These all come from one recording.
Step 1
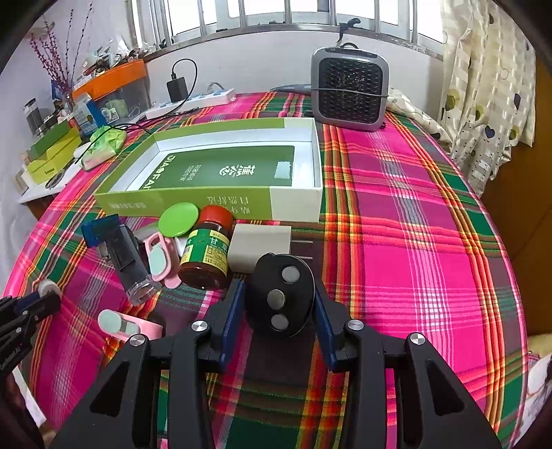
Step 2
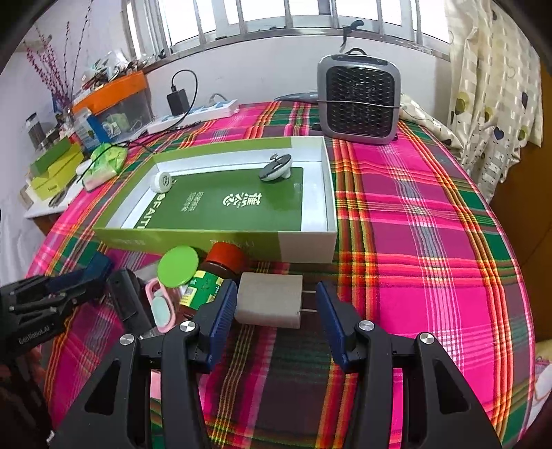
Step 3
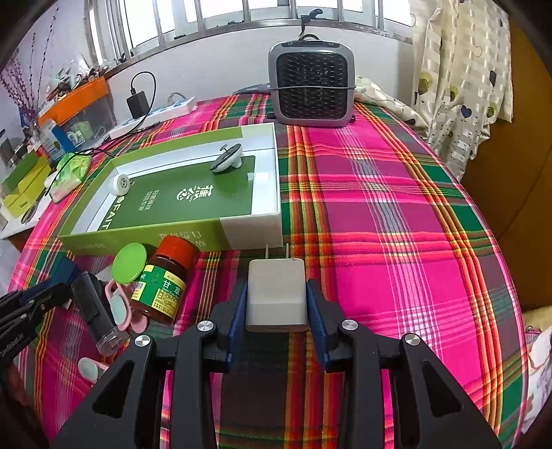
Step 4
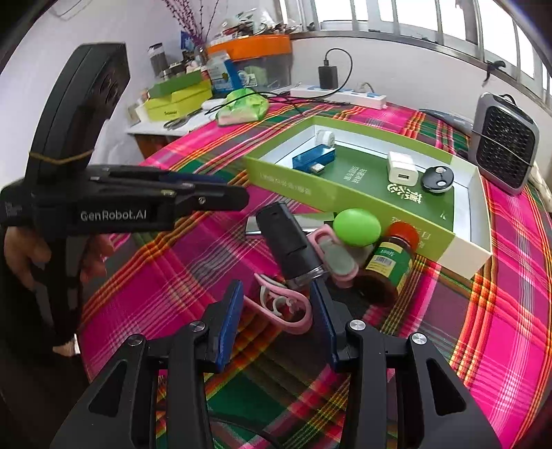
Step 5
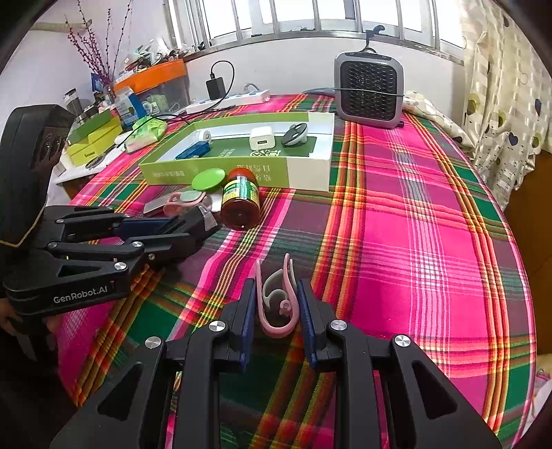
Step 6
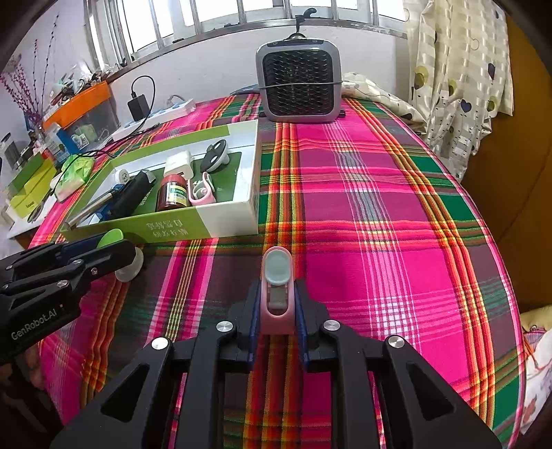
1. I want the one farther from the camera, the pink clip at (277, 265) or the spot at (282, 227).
the spot at (282, 227)
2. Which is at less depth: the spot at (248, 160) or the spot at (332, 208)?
the spot at (332, 208)
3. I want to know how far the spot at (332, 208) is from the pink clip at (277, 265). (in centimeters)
about 7.9 cm
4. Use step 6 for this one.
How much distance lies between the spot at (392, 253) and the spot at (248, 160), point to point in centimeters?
about 17.5 cm
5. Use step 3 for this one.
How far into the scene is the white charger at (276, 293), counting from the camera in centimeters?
about 10.8 cm
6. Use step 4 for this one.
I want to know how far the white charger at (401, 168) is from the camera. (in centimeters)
about 18.3 cm
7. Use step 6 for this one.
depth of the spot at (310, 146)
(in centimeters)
about 23.4 cm
